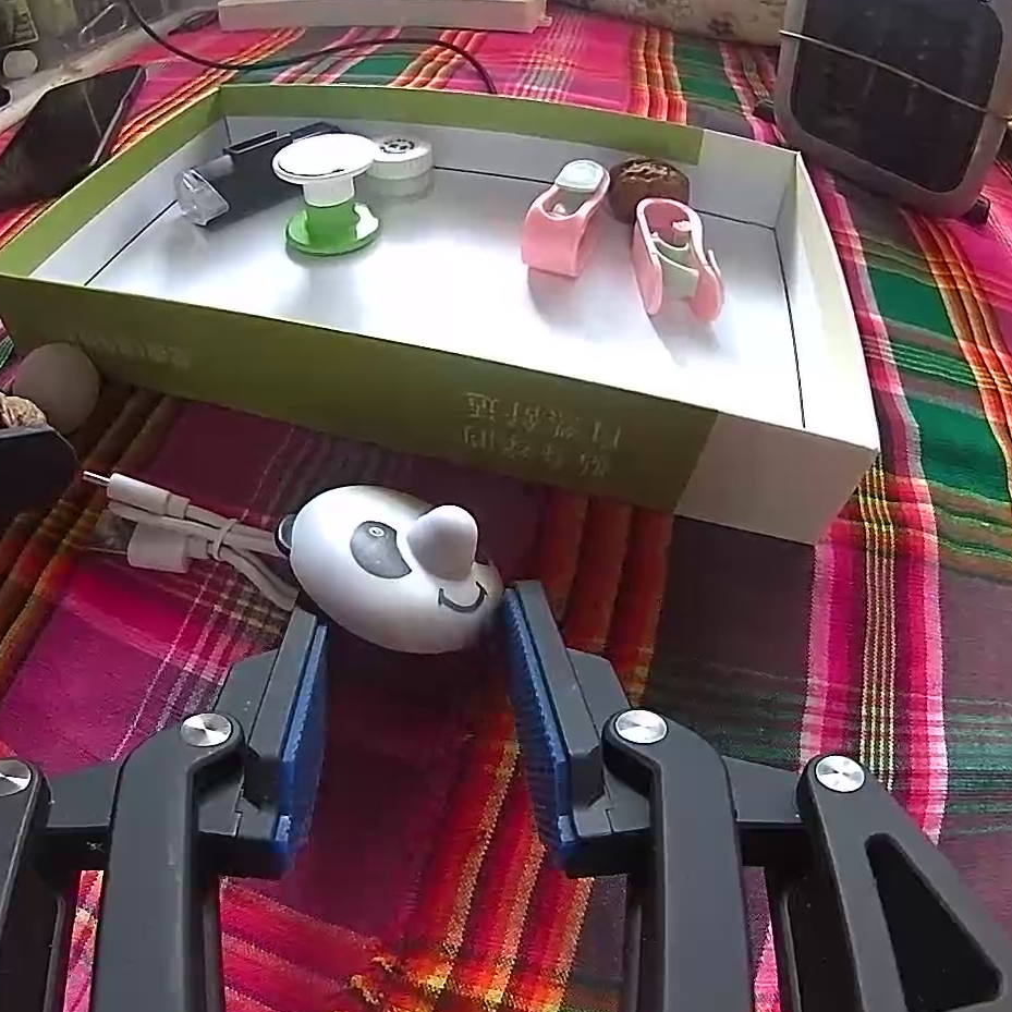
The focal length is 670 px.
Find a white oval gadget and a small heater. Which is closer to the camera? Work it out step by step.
White oval gadget: at (391, 565), depth ≈ 11.3 cm
Small heater: at (899, 34), depth ≈ 19.5 cm
Comparison: 11.3 < 19.5
Closer to the camera: white oval gadget
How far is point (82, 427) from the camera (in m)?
0.18
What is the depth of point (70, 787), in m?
0.07
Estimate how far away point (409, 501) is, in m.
0.13
